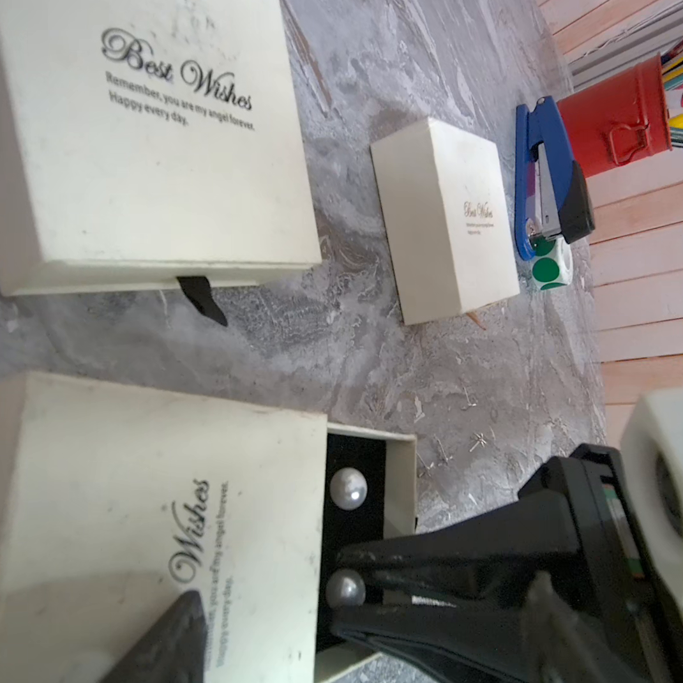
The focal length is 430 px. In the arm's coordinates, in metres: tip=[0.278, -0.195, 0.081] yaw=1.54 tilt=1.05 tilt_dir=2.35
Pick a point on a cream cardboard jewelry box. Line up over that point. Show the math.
Cream cardboard jewelry box: pixel (122, 73)
Going straight down, the gripper lands at: (280, 580)
Error right in the picture ~ -0.051 m
Error up in the picture ~ 0.107 m
Picture right, in the arm's axes = (cos(yaw), sin(yaw)) = (cos(1.54), sin(1.54)) = (0.031, 1.000)
Picture up, in the arm's axes = (-sin(yaw), cos(yaw)) = (-1.000, 0.031)
Move = error right * picture right + error up * picture up = -0.051 * (0.031, 1.000) + 0.107 * (-1.000, 0.031) = (-0.109, -0.048) m
Target = tip + move = (0.278, -0.195) + (-0.109, -0.048) = (0.169, -0.243) m
Distance to move = sqrt((-0.109)**2 + (-0.048)**2) = 0.119 m
Lined up before the move (within 0.02 m)? 0.119 >= 0.02, so no
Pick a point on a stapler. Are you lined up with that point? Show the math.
Stapler: pixel (551, 187)
Going straight down, the gripper lands at: (280, 580)
Error right in the picture ~ 0.294 m
Error up in the picture ~ 0.249 m
Picture right, in the arm's axes = (cos(yaw), sin(yaw)) = (cos(1.54), sin(1.54)) = (0.031, 1.000)
Picture up, in the arm's axes = (-sin(yaw), cos(yaw)) = (-1.000, 0.031)
Move = error right * picture right + error up * picture up = 0.294 * (0.031, 1.000) + 0.249 * (-1.000, 0.031) = (-0.240, 0.302) m
Target = tip + move = (0.278, -0.195) + (-0.240, 0.302) = (0.038, 0.107) m
Distance to move = sqrt((-0.240)**2 + 0.302**2) = 0.386 m
Lined up (within 0.02 m)? 0.386 >= 0.02, so no
